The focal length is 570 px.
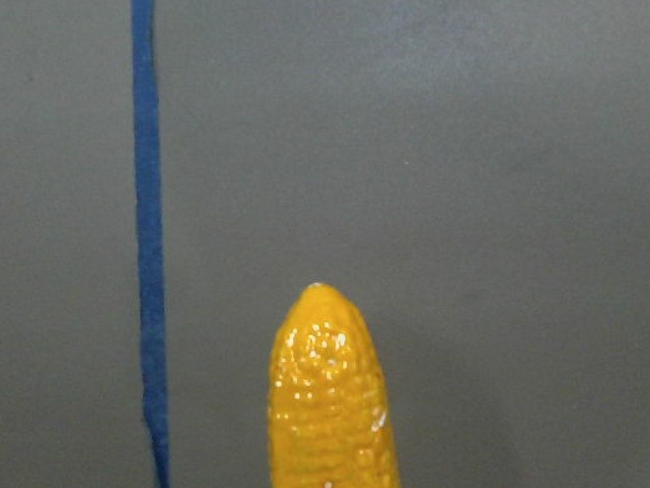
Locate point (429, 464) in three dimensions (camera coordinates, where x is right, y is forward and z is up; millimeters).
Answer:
(37, 203, -77)

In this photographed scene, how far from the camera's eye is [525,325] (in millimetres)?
199

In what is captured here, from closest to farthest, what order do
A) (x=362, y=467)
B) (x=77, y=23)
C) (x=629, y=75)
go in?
(x=362, y=467) < (x=629, y=75) < (x=77, y=23)

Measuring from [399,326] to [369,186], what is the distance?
5.1cm

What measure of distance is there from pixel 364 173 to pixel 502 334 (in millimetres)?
74

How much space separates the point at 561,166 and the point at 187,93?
137mm

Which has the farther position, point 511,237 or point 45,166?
point 45,166

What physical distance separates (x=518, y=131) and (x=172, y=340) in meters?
0.15

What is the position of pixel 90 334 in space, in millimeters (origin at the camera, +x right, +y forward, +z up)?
(-88, 219, -34)

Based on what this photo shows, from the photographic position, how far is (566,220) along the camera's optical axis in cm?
19.6

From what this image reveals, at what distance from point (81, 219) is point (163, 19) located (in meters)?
0.08

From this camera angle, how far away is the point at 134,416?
0.22 m

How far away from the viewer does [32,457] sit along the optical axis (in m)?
0.22

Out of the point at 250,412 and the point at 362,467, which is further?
the point at 250,412

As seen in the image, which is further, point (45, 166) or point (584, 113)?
point (45, 166)

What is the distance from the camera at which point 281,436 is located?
170 millimetres

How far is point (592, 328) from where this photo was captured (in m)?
0.20

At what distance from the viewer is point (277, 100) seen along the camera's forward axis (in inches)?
8.20

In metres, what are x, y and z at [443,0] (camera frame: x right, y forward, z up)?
(0.042, 0.200, 0.086)

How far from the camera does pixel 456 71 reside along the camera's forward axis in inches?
7.87

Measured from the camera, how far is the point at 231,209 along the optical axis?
21.1 centimetres

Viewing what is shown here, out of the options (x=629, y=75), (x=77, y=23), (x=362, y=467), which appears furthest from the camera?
(x=77, y=23)

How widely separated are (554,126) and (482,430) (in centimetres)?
10.9
